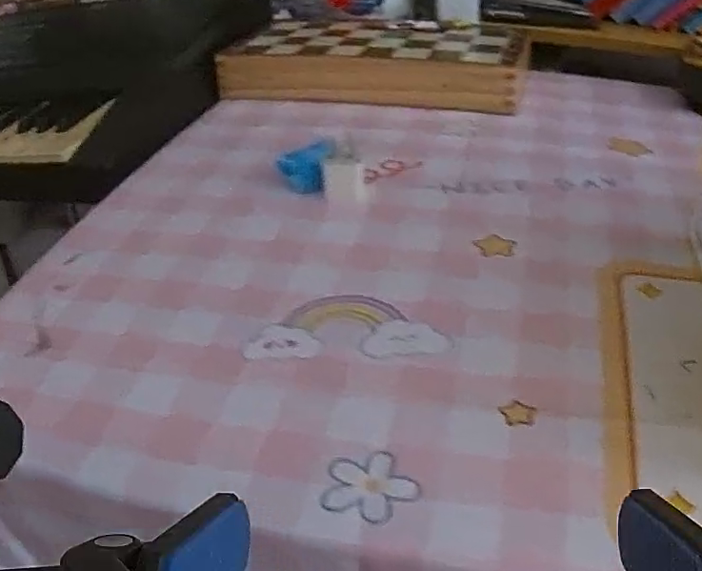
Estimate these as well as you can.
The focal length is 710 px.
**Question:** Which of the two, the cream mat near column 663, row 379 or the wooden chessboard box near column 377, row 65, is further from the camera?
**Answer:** The wooden chessboard box

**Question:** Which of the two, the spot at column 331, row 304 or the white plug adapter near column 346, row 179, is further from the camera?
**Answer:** The white plug adapter near column 346, row 179

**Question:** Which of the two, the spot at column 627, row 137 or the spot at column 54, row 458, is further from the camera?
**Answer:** The spot at column 627, row 137

